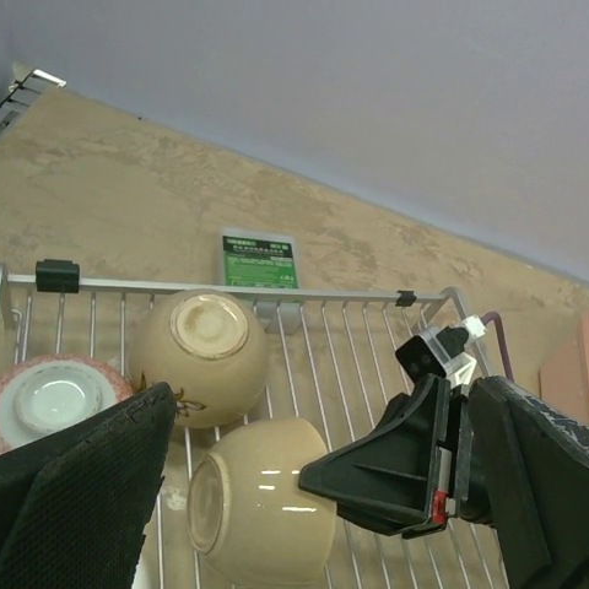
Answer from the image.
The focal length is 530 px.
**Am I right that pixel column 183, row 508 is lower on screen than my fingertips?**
yes

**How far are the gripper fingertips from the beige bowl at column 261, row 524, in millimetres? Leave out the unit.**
193

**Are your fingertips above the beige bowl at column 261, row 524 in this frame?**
yes

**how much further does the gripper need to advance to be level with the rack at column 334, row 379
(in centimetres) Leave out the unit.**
22.7

